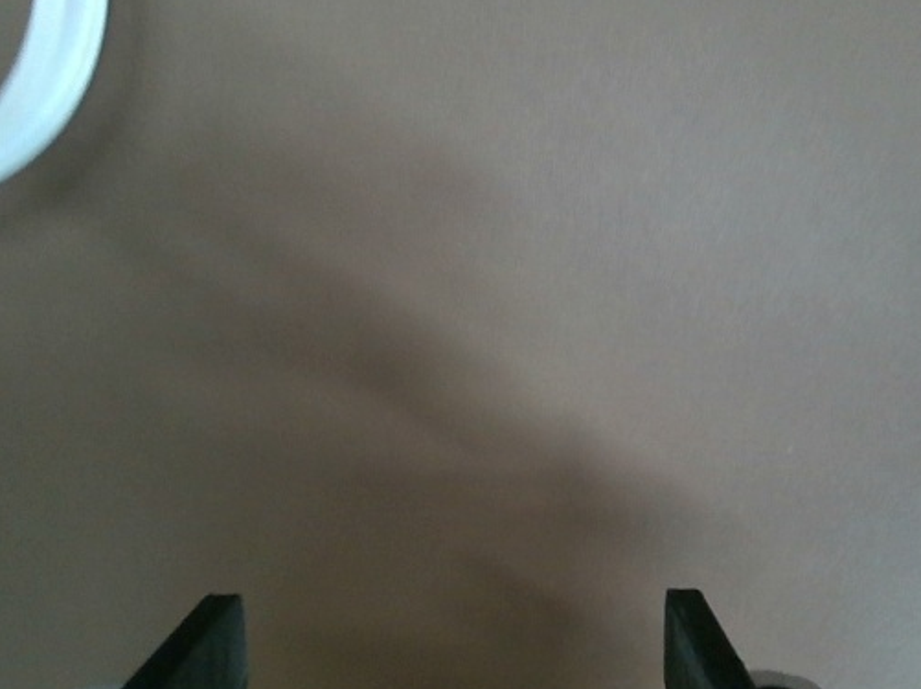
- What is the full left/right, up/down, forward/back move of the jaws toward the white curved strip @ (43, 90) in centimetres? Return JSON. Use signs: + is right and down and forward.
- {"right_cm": -12.3, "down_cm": -13.0, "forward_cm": 5.1}
